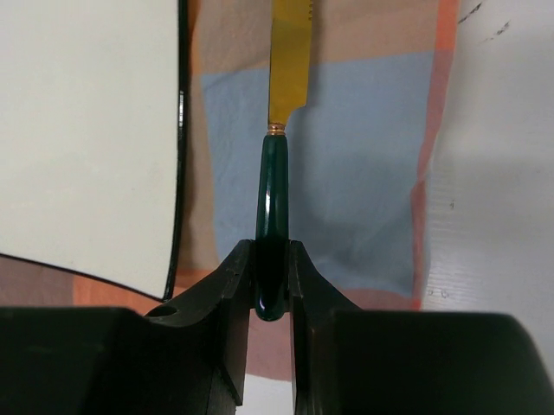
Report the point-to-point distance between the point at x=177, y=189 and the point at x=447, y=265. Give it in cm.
~14.0 cm
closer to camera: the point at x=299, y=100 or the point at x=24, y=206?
The point at x=299, y=100
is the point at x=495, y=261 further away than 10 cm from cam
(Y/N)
Y
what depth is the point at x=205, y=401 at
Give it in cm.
~5.8 cm
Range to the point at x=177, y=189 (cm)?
~17.5 cm
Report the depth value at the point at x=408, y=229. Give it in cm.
~15.6 cm
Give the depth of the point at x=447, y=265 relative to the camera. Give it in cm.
~16.5 cm
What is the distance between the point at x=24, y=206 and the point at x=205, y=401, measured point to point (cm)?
~20.5 cm
